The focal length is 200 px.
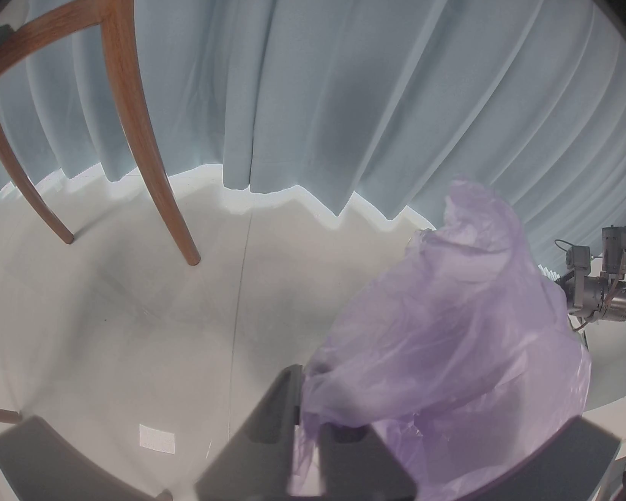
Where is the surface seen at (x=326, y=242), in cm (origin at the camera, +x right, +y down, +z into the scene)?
(3.3, -2.0, 47.3)

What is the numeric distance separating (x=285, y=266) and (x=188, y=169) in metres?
0.350

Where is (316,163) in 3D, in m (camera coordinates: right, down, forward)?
(0.010, -0.208, 0.449)

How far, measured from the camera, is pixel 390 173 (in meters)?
0.479

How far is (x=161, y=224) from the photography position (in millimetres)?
365

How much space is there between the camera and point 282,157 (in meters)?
0.400

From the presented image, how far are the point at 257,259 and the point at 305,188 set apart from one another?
239 mm

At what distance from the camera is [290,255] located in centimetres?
42.2

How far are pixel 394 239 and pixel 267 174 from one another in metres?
0.390

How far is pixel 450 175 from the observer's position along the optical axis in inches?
19.26

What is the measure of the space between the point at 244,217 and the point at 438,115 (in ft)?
1.604

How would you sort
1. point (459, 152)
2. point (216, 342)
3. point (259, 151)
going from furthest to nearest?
point (459, 152) > point (259, 151) > point (216, 342)

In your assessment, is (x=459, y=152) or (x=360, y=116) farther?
(x=459, y=152)

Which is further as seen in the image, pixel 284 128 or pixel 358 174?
pixel 358 174

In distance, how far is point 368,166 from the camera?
20.08 inches

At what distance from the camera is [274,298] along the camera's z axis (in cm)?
35.7

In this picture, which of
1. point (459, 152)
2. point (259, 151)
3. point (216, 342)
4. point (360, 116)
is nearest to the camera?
point (216, 342)

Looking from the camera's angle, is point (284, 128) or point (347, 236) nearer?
point (284, 128)

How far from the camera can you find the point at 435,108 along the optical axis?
32.7 cm

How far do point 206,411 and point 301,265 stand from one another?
322 mm

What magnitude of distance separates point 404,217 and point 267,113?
20.68 inches

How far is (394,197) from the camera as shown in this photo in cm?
50.7

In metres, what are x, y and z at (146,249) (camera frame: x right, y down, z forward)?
(-0.341, -0.008, 0.324)
